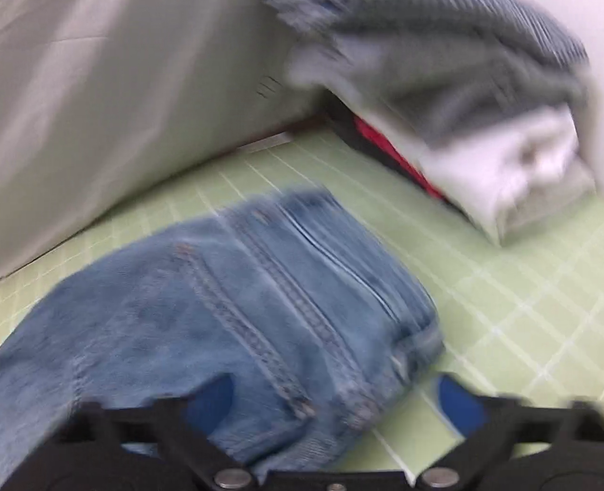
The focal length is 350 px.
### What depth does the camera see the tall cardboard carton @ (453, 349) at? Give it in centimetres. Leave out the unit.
Can't see any tall cardboard carton

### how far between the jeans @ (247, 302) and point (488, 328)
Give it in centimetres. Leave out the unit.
16.7

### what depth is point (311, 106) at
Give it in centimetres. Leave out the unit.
48.2

